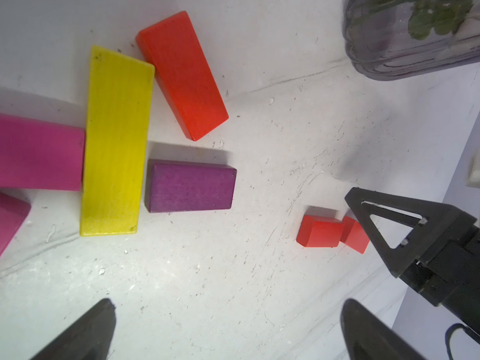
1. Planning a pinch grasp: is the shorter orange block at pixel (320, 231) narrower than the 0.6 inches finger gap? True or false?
false
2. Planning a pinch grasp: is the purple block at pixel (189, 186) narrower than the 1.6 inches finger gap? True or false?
true
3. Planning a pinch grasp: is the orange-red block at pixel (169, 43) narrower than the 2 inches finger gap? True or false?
true
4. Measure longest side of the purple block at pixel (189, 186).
2.2 inches
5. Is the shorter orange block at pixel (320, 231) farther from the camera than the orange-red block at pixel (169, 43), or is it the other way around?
the shorter orange block
